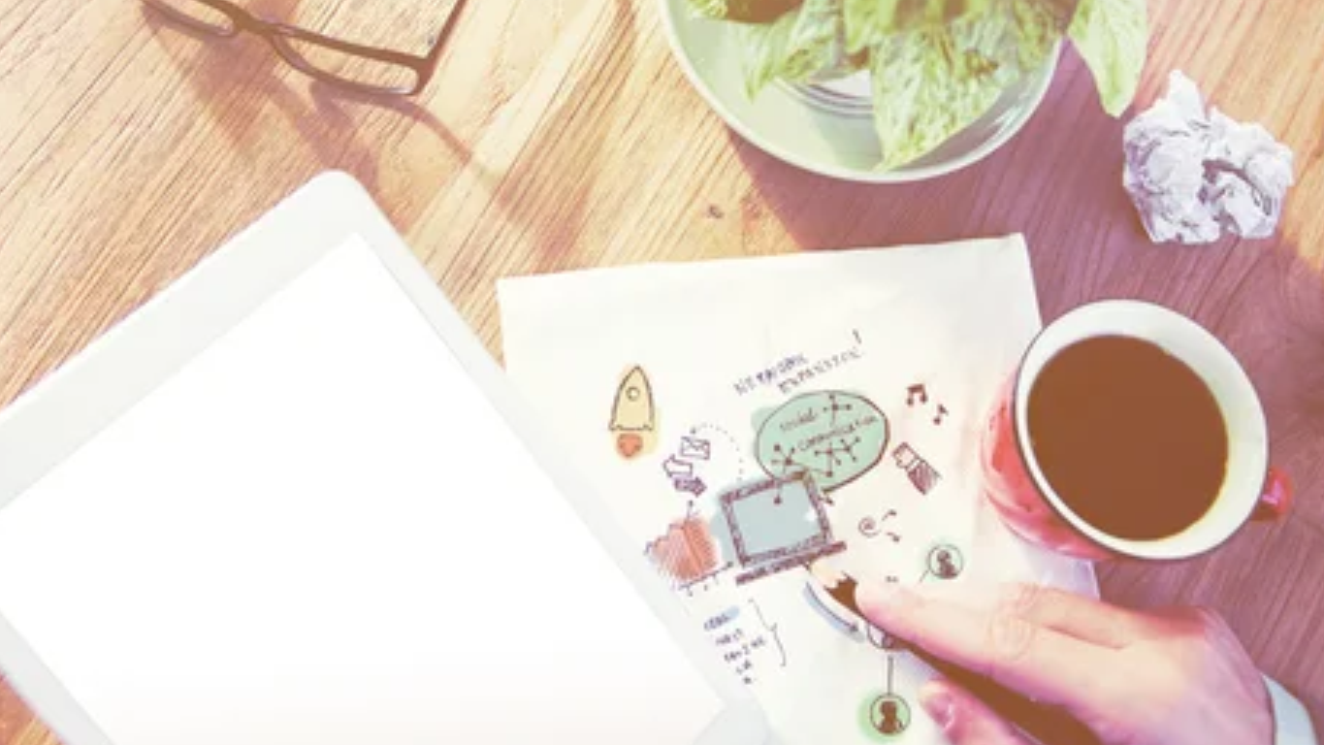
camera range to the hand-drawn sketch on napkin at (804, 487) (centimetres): 55.6
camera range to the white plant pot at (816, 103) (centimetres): 52.9
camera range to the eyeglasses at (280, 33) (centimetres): 56.0
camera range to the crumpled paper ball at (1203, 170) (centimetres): 56.1
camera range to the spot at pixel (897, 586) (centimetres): 55.0
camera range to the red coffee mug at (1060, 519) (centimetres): 50.7
